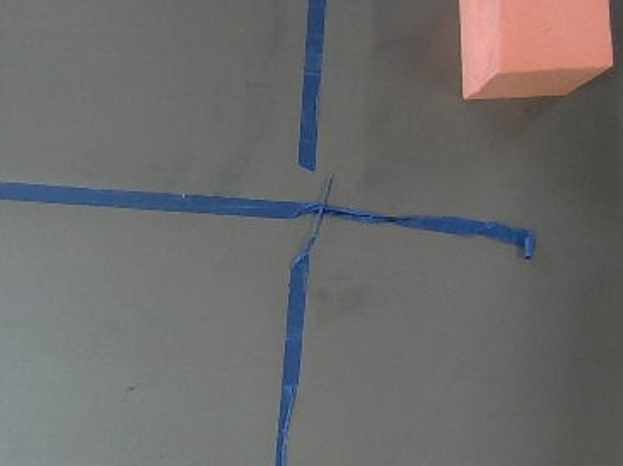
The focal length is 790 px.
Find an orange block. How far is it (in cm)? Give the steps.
Position in the image: (536, 19)
Edges: (459, 22), (609, 17)
Apparent span = √((609 - 459)² + (22 - 17)²) = 150 px
Real span ≈ 7.9 cm
Depth = focal length × real span / apparent span = 790 × 7.9 / 150 = 41.6 cm
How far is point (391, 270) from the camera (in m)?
0.460
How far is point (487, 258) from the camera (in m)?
0.461
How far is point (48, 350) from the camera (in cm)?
46.1
